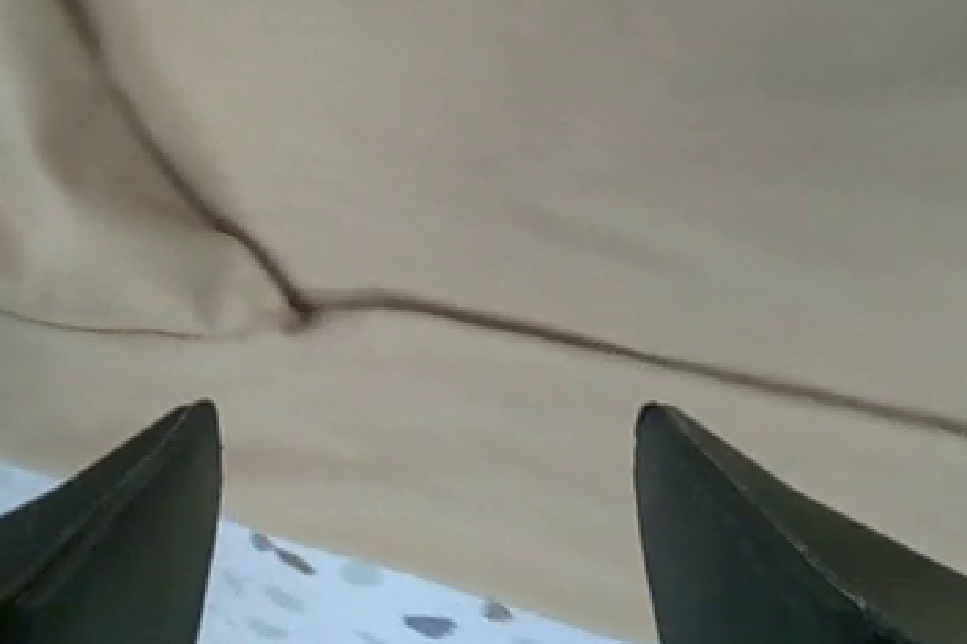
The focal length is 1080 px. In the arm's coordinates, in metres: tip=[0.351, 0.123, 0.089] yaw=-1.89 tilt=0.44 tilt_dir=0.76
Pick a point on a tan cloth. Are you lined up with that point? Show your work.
Tan cloth: at (782, 1)
Where the gripper would land: (586, 146)
Offset right in the picture ~ 0.029 m
Offset up in the picture ~ 0.035 m
Picture right, in the arm's axes = (cos(yaw), sin(yaw)) = (cos(-1.89), sin(-1.89)) = (-0.314, -0.949)
Picture up, in the arm's axes = (-sin(yaw), cos(yaw)) = (0.949, -0.314)
Move = offset right * picture right + offset up * picture up = 0.029 * (-0.314, -0.949) + 0.035 * (0.949, -0.314) = (0.024, -0.039) m
Target = tip + move = (0.351, 0.123) + (0.024, -0.039) = (0.375, 0.084) m
Distance to move = sqrt(0.024**2 + (-0.039)**2) = 0.046 m
Lined up (within 0.02 m)? 0.046 >= 0.02, so no
